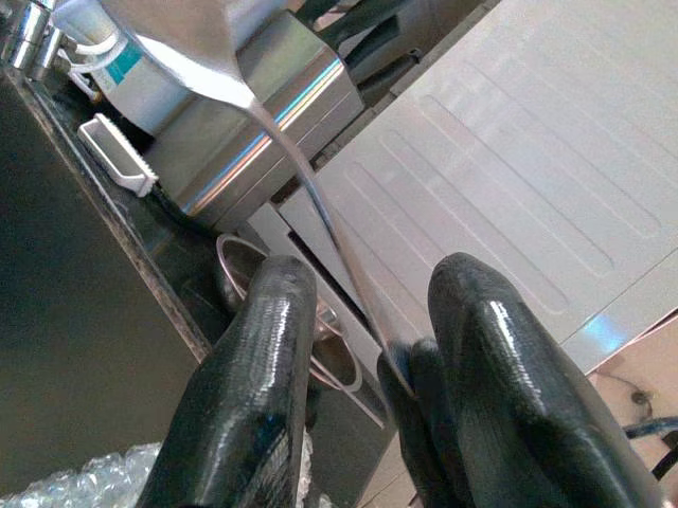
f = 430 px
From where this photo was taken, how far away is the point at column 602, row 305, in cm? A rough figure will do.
59cm
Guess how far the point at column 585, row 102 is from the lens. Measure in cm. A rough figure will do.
62cm
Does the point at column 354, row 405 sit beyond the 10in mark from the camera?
yep
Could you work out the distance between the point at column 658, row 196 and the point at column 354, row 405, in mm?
510mm
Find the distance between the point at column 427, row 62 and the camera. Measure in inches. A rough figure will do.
28in
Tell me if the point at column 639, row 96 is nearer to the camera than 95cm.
yep
